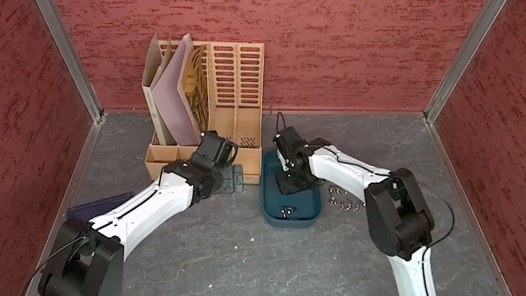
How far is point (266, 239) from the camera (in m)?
0.944
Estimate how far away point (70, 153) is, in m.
1.106
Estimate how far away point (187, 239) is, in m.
0.938
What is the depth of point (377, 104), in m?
1.254
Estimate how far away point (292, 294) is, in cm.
85.2
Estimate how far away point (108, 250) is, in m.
0.446
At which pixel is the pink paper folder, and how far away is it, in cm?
(179, 119), 102.4 cm
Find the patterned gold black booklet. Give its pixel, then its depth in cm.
(196, 84), 103.3 cm
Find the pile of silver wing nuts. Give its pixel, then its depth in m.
(284, 211), 0.979 m
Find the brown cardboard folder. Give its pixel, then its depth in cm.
(156, 58), 98.5 cm
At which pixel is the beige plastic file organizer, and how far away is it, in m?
(222, 84), 1.178 m
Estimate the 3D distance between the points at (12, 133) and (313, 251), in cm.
79.6
